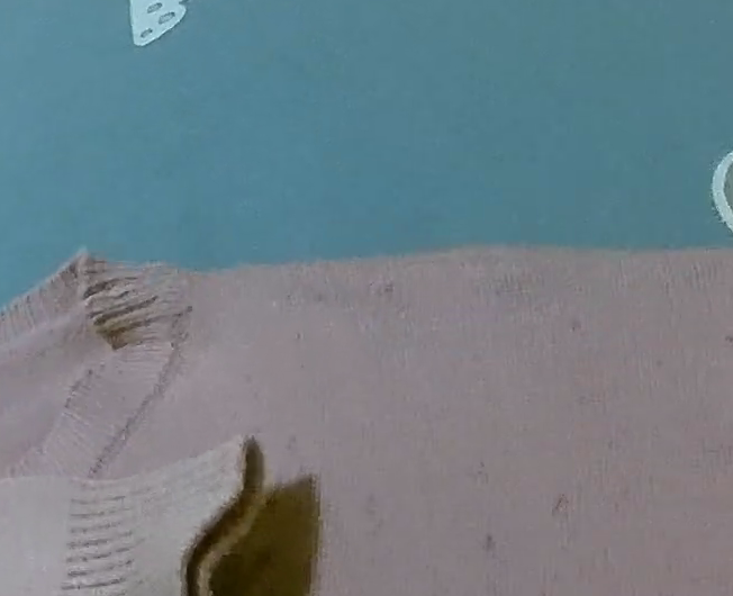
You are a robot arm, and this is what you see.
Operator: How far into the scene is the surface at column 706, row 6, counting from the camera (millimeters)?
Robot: Approx. 245 millimeters
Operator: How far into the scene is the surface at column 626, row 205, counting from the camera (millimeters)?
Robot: Approx. 202 millimeters
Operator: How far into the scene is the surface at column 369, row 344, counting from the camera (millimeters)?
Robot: Approx. 186 millimeters
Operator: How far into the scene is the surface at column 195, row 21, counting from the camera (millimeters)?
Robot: Approx. 343 millimeters
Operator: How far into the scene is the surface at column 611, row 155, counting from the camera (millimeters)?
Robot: Approx. 215 millimeters
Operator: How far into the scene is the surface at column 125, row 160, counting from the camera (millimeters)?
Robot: Approx. 289 millimeters
